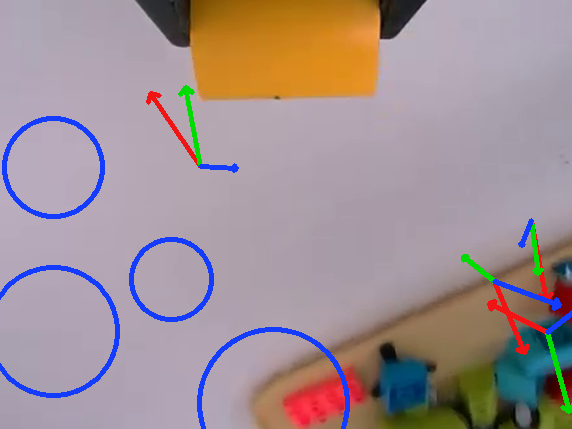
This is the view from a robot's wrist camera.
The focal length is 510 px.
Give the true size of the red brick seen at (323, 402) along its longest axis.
6.6 cm.
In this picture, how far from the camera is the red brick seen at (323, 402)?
40.7 cm.
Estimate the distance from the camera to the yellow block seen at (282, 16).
8.3 cm.
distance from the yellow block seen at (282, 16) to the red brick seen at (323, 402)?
37.8 cm.
